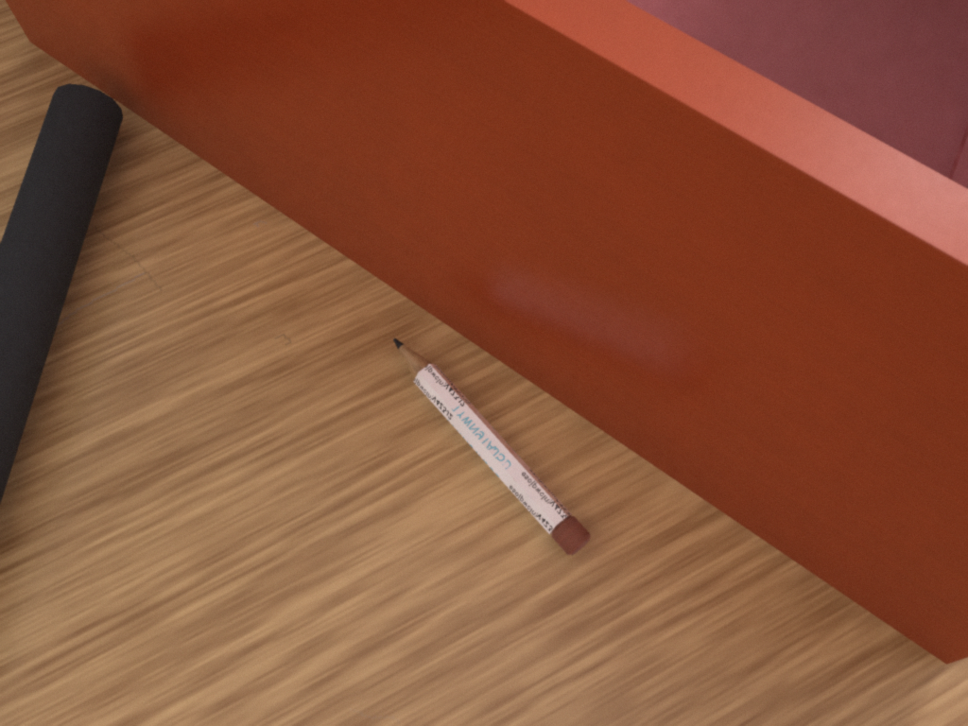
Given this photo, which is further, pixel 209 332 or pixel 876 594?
pixel 209 332

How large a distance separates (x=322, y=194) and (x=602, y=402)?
0.113 m

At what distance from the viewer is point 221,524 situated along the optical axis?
0.332 metres

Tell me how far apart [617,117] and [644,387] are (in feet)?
0.355

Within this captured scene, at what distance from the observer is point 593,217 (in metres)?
0.241

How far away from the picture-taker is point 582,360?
310 millimetres

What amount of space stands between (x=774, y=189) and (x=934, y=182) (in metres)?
0.027

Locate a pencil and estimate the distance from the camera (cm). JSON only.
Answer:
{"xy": [496, 452], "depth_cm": 33.2}

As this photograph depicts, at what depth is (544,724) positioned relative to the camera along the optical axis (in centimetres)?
30.7

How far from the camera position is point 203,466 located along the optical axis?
34.0 cm

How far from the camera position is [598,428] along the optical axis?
0.345 meters

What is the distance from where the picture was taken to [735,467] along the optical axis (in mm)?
299

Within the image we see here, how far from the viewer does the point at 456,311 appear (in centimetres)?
34.5

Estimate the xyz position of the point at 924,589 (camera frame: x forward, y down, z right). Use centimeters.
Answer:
(28.3, 6.2, 12.0)

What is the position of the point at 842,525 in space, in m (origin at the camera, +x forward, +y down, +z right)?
(0.284, 0.044, 0.098)

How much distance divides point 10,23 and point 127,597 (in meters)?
0.242

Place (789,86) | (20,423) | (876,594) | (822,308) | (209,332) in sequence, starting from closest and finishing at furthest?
(822,308), (876,594), (20,423), (209,332), (789,86)

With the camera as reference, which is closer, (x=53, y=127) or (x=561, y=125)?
(x=561, y=125)
